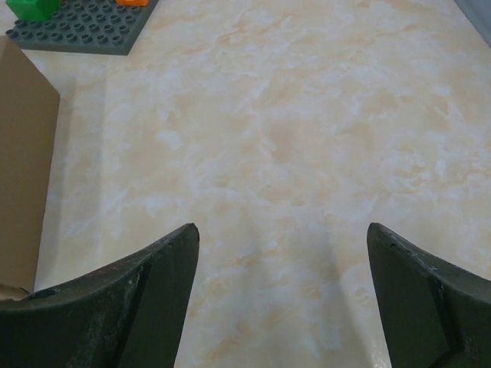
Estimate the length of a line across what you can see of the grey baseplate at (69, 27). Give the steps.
Real span ~ 13.3 cm
Opposite edges: (14, 27), (143, 27)
Span in the image = 143 - 14 = 129 px
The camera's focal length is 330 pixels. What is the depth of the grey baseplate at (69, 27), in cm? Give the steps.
Distance = focal length * real span / span in the image = 330 * 13.3 / 129 = 34.0 cm
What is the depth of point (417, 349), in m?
0.095
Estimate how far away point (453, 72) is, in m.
0.292
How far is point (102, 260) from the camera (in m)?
0.218
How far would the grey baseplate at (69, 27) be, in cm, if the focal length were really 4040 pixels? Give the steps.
Distance = focal length * real span / span in the image = 4040 * 13.3 / 129 = 416.5 cm
